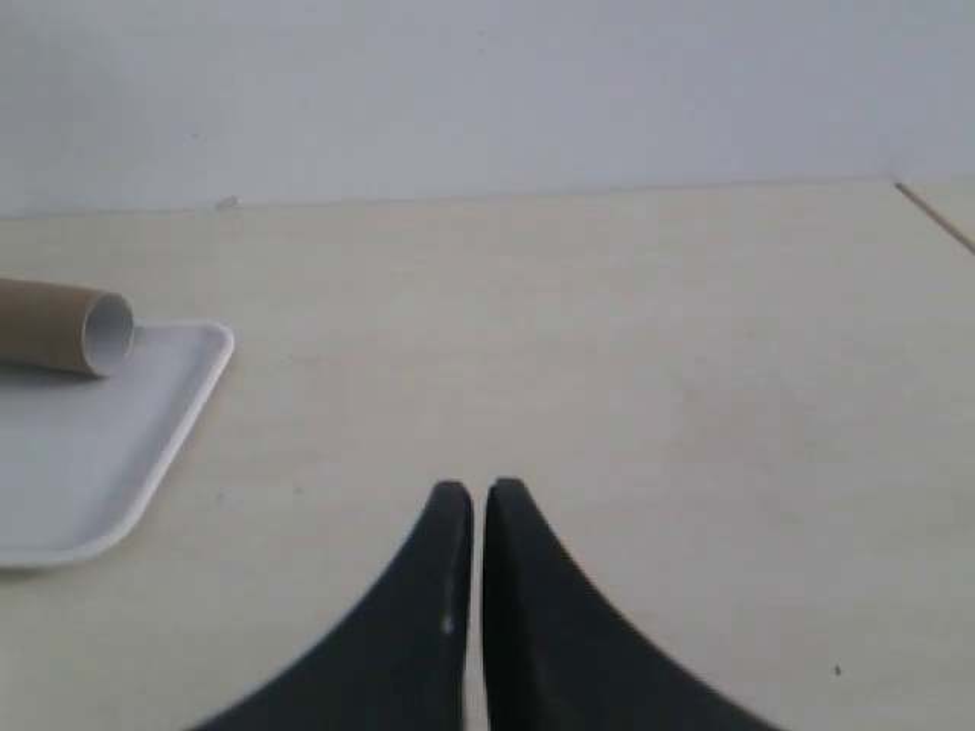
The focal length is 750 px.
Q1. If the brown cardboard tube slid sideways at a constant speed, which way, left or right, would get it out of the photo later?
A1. Right

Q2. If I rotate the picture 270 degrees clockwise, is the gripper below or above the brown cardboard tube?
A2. Above

